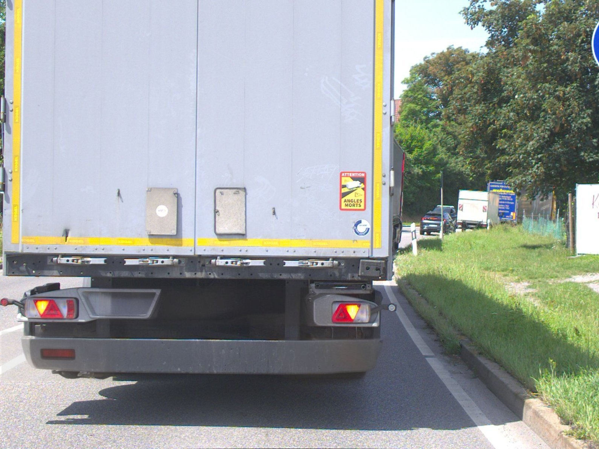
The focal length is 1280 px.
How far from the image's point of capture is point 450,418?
9227mm

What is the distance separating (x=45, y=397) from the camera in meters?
9.87

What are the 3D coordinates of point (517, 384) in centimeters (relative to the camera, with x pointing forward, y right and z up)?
(993, 169, -123)

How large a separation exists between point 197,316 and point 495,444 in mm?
2093

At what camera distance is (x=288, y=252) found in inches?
324

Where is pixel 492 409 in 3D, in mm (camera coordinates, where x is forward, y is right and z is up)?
(9656, 1445, -1383)

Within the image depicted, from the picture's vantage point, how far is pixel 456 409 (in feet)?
31.6

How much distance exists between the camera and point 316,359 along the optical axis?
837cm

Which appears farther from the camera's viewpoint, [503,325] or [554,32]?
[554,32]

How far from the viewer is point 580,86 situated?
3653cm

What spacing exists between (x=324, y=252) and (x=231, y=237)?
2.27 feet

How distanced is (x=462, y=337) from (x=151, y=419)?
507cm

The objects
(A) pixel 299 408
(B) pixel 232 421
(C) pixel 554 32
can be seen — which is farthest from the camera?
(C) pixel 554 32

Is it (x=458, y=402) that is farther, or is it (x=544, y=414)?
(x=458, y=402)

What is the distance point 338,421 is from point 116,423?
151cm

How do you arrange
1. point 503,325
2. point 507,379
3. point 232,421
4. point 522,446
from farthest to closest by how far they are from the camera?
point 503,325 → point 507,379 → point 232,421 → point 522,446

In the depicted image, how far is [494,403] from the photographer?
32.6 ft

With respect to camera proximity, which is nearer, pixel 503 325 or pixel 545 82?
pixel 503 325

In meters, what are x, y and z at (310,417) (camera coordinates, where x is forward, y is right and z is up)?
(8.84, 0.08, -1.32)

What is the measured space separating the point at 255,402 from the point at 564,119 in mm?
26828

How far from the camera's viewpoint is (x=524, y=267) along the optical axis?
30.4m

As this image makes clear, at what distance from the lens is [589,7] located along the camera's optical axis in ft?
119

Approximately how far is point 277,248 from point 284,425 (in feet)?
4.25
